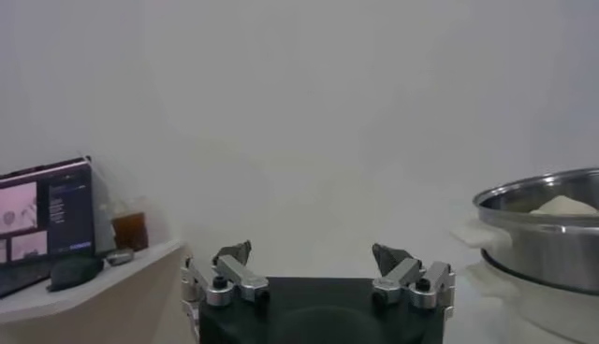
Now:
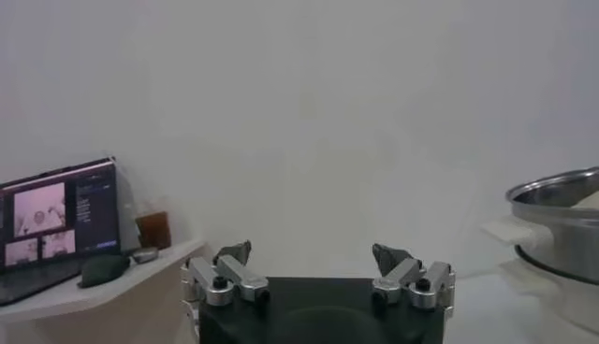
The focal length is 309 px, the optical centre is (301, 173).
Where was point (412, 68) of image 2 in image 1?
[390, 74]
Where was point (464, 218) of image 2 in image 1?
[439, 220]
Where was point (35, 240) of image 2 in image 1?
[4, 242]
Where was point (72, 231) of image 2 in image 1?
[44, 232]
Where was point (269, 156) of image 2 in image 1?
[248, 158]
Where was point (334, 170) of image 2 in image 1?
[313, 172]
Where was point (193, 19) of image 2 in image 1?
[173, 18]
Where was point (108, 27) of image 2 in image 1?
[84, 23]
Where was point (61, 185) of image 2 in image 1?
[33, 185]
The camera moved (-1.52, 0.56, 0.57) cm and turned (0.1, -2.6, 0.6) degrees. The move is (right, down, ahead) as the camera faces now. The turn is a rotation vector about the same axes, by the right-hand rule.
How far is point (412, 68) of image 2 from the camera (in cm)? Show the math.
Match in image 1: (390, 74)
Lens distortion: small
With the camera's turn undone = (390, 74) rotated by (-0.1, 2.6, -0.6) degrees = (404, 72)
Parallax in x = 404 - 412 = -8 px, too small to triangulate
Estimated depth ≈ 67.0 cm
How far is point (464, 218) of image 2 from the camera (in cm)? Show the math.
Match in image 1: (439, 220)
Lens distortion: small
With the camera's turn undone = (439, 220) rotated by (-0.1, 2.6, -0.6) degrees = (457, 220)
Parallax in x = 457 - 464 = -7 px, too small to triangulate
Estimated depth ≈ 68.1 cm
